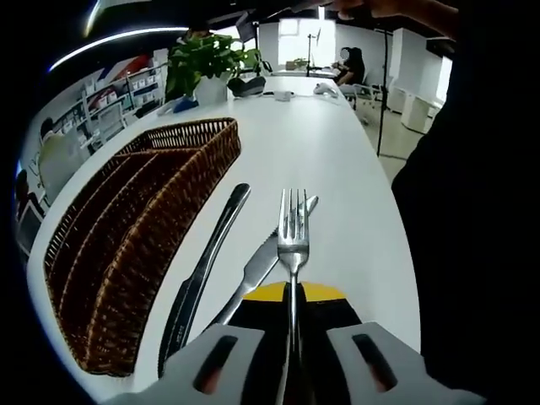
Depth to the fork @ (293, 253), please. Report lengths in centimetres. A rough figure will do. 13 cm
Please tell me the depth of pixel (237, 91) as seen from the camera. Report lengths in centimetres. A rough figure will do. 59 cm
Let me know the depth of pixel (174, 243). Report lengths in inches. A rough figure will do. 5 in
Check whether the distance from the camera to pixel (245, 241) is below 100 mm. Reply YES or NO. NO
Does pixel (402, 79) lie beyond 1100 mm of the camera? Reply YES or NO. YES
